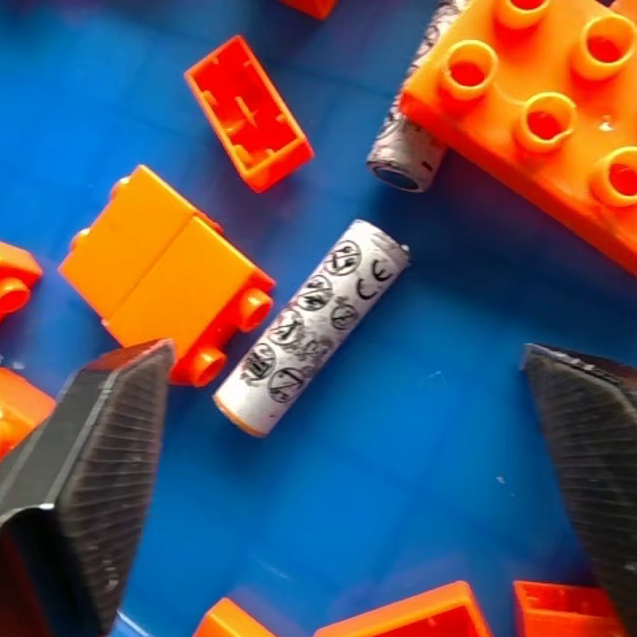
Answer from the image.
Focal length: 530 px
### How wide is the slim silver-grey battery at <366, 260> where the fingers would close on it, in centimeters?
1.3

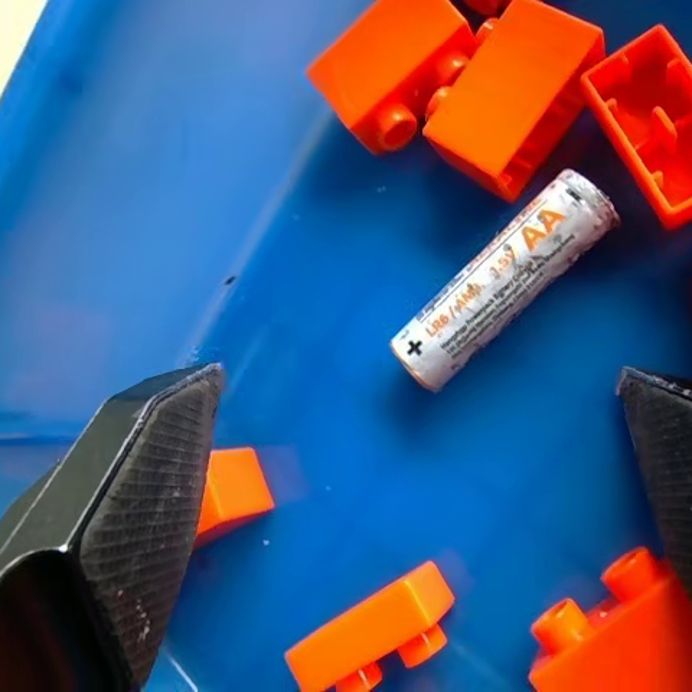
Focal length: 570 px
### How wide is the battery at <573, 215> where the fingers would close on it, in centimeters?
1.2

